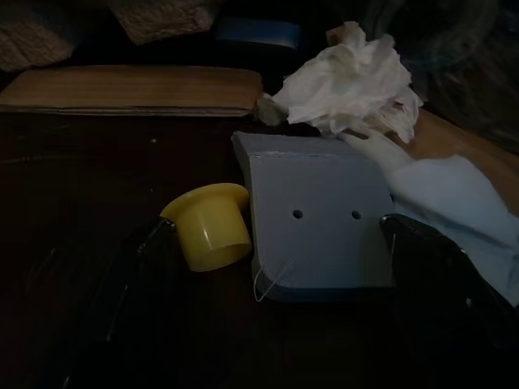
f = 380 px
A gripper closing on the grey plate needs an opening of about 45 mm.
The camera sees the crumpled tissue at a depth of 161 mm.
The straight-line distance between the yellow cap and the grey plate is 32 mm.
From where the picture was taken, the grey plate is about 115 mm away.
